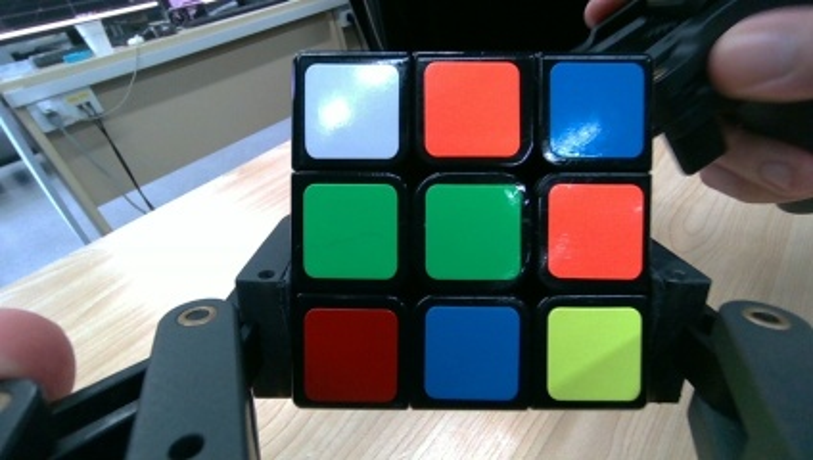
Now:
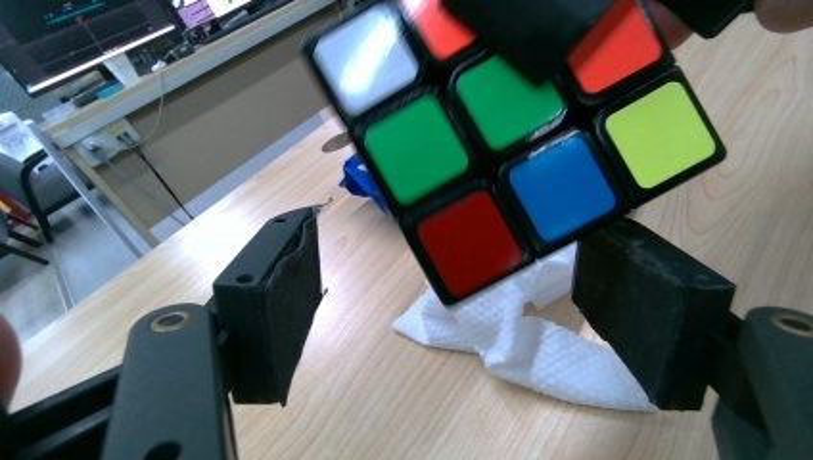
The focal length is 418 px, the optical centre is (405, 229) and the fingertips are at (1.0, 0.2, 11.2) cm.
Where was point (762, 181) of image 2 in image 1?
[720, 242]
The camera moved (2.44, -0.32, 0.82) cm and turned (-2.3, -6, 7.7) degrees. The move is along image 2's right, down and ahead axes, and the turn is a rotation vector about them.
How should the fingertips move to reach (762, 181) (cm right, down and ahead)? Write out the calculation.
In image 1: (720, 242)
Lens distortion: small
With the camera's turn undone = (720, 242) rotated by (2.3, 6, -7.7) degrees = (793, 176)
Parallax in x = 793 - 762 = 31 px
Pixels from centre = 793 - 405 = 388 px
Depth = (focal length * move right - pixels from centre * move ahead) / parallax = (418 * 2.44 - 388 * 0.82) / 31 = (1019.92 - 318.16) / 31 = 701.76 / 31 = 22.6 cm
Right of the camera ≈ 19.5 cm
Down from the camera ≈ -2.7 cm
Offset = (right, down, depth) - fingertips = (19.5, -2.7, 22.6) - (1.0, 0.2, 11.2) = (18.5, -2.9, 11.4) cm
Would closing now pinch that exact spot? no
